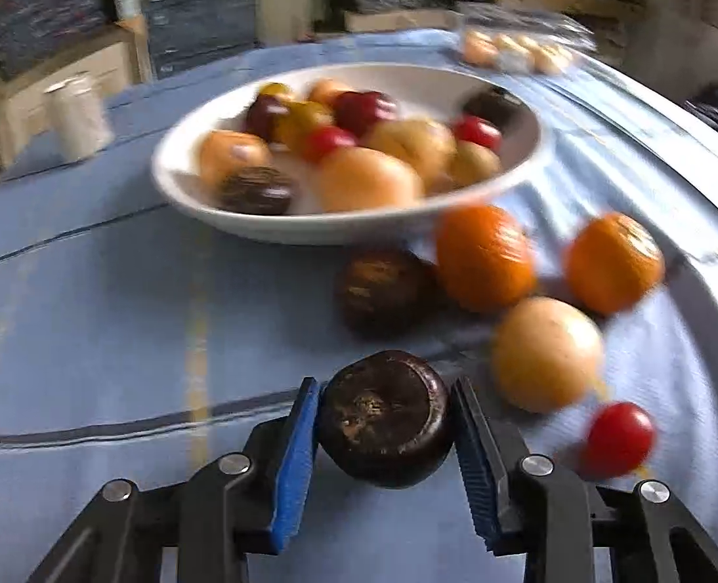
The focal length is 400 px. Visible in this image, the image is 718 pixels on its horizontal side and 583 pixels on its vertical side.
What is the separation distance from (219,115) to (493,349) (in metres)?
0.272

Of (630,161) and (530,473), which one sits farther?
(630,161)

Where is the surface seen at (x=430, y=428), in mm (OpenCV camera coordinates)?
(18, 36, 100)

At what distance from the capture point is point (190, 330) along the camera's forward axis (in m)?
0.176

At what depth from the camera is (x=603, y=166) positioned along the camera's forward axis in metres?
0.251

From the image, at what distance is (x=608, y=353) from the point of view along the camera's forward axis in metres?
0.148

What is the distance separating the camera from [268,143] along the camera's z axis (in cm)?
25.7

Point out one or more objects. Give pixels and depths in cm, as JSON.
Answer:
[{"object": "pale yellow round fruit", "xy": [547, 354], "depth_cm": 12.1}, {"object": "white oval bowl", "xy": [188, 147], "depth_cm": 25.3}, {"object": "light blue striped cloth", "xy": [77, 338], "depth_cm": 17.7}]

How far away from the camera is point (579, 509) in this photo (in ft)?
0.194

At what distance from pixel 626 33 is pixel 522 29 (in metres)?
1.370

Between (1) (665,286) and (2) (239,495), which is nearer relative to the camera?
(2) (239,495)

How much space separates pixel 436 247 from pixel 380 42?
0.494 m

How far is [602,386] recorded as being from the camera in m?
0.138

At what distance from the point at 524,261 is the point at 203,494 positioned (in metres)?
0.133

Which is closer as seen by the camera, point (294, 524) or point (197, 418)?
point (294, 524)

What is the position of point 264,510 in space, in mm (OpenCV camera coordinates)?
(-19, 43, 70)

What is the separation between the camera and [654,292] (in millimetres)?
168

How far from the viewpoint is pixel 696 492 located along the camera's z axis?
9.8cm
